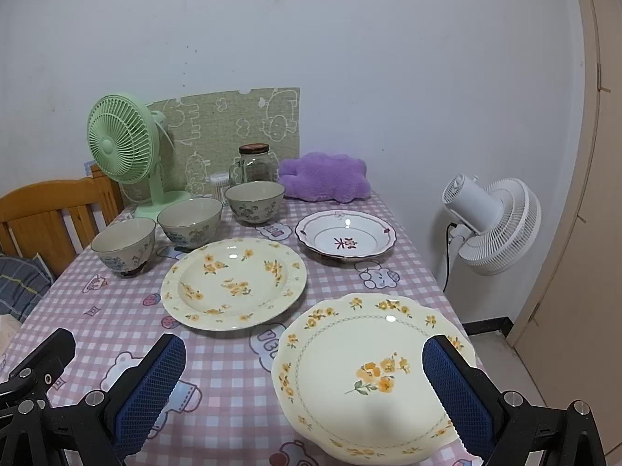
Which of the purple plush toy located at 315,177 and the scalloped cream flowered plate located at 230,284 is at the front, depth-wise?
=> scalloped cream flowered plate
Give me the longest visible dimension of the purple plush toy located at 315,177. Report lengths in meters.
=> 0.22
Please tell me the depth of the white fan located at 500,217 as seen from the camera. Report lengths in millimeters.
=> 597
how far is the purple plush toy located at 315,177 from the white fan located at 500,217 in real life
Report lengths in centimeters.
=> 49
